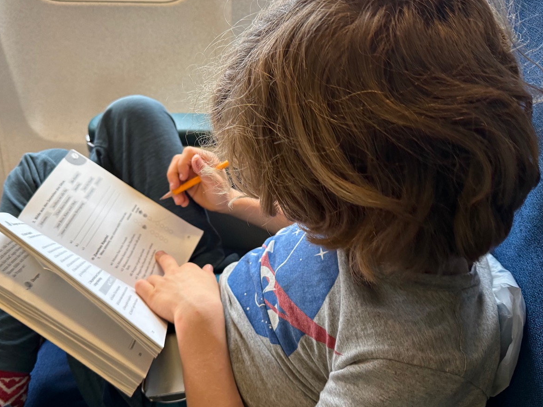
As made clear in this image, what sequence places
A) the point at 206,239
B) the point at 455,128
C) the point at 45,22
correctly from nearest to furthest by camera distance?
the point at 455,128 < the point at 206,239 < the point at 45,22

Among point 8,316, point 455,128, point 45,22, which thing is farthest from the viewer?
point 45,22

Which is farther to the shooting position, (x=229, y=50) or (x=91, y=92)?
(x=91, y=92)

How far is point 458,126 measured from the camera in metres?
0.40

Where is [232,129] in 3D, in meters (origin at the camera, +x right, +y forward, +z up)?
(-0.04, 0.49, 0.08)

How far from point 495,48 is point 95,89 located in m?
1.29

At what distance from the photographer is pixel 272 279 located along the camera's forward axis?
647 millimetres

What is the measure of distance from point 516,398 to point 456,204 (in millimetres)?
234

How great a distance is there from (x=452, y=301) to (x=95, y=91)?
1.30m

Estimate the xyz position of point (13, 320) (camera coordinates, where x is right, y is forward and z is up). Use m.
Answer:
(-0.41, 0.73, -0.19)

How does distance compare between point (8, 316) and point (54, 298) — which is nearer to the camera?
point (54, 298)

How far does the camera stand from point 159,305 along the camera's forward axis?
682mm

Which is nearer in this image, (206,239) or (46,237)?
(46,237)

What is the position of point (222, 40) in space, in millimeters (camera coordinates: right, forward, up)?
(-139, 1305, 456)

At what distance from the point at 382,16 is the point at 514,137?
16 centimetres

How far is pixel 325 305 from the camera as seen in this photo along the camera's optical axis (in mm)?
553

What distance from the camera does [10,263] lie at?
0.60m

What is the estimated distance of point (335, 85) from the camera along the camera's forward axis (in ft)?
1.35

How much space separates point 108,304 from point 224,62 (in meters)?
0.33

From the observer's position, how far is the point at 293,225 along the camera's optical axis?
699 millimetres

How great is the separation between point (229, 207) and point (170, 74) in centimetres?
81

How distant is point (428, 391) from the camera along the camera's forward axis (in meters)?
0.45

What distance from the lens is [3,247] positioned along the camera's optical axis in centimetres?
60
